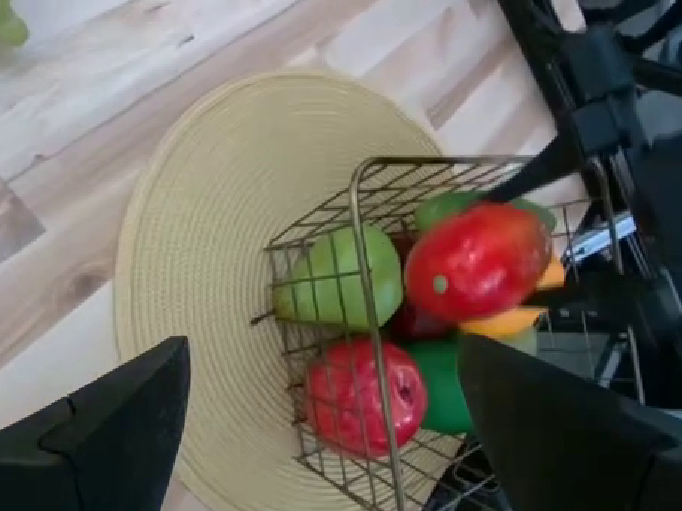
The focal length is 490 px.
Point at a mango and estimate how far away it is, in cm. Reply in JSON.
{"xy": [478, 259], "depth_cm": 23.6}
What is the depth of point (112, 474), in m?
0.069
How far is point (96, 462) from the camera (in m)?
0.065
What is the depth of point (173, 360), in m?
0.092
